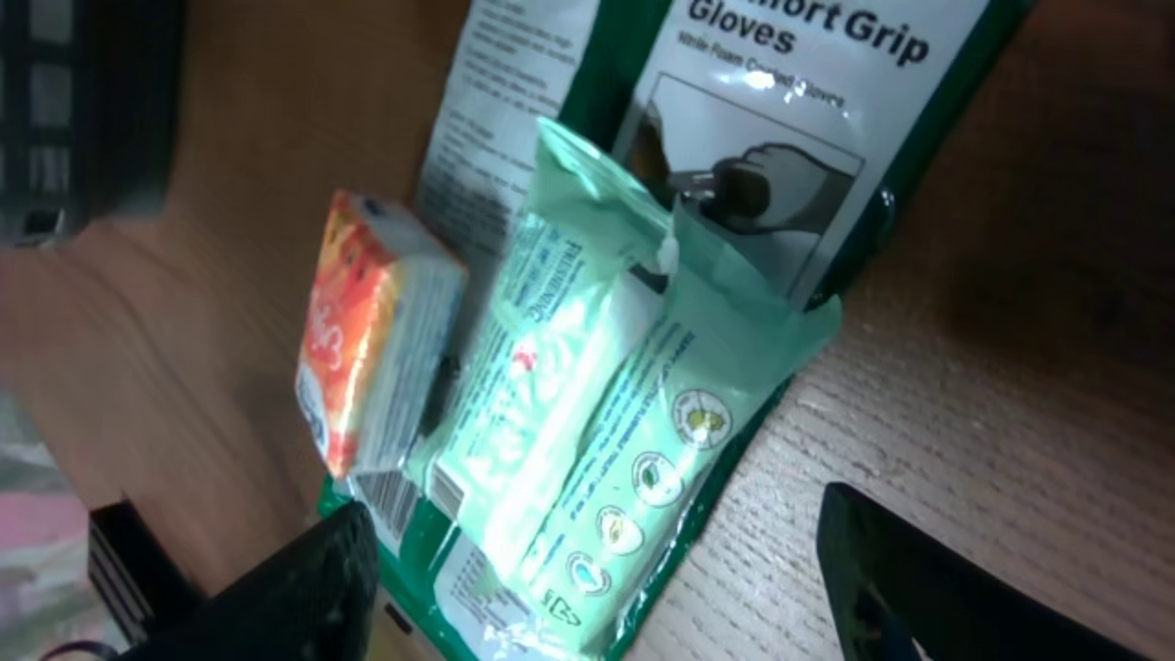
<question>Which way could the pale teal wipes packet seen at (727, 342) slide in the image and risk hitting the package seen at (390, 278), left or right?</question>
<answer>Left.</answer>
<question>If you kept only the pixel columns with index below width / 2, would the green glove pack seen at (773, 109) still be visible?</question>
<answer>No.</answer>
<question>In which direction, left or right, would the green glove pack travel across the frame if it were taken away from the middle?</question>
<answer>Right.</answer>
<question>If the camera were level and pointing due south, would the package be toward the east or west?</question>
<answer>East.</answer>
